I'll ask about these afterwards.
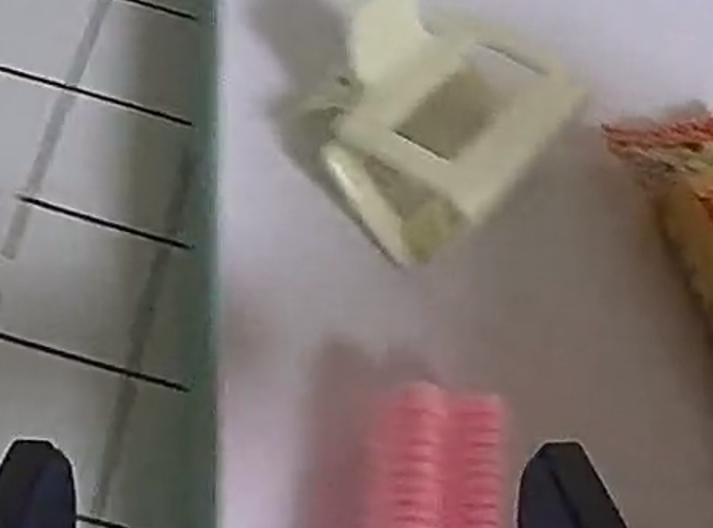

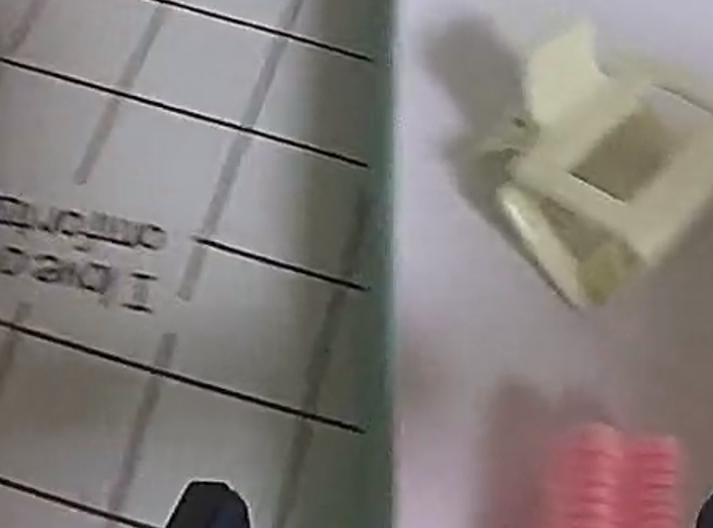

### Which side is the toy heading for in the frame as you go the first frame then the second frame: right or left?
right

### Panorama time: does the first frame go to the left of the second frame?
no

